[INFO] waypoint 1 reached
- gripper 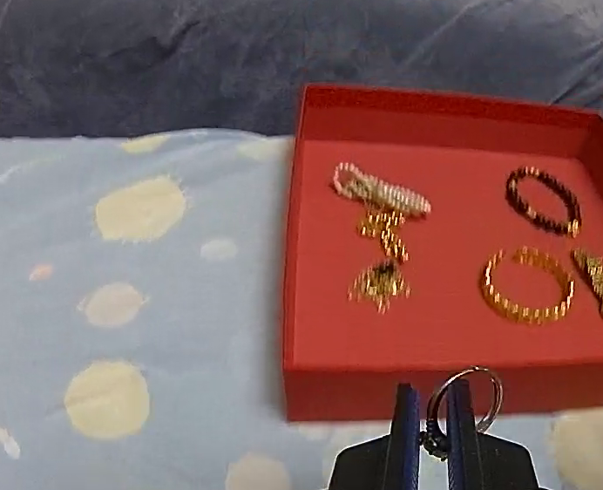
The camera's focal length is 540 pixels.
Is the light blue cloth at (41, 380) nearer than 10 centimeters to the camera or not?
nope
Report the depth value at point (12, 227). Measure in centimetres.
33.6 centimeters
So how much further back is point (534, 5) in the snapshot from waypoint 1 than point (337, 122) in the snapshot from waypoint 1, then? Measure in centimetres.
34.4 centimeters
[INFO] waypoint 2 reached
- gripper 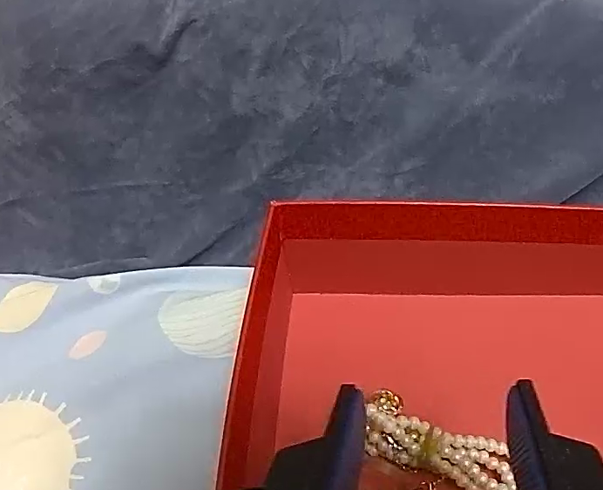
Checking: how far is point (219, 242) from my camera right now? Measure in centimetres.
71.7 centimeters
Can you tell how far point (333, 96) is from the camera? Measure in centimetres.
58.3 centimeters
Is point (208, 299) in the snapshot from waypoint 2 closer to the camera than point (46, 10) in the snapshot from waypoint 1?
yep
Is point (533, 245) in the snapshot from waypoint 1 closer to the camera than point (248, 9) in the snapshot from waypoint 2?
yep
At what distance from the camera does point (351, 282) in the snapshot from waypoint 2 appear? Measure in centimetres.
21.0 centimeters
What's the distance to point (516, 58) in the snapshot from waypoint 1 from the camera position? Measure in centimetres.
74.6 centimeters
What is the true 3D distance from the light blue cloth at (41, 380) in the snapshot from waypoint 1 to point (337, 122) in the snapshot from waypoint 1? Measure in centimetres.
27.2 centimeters
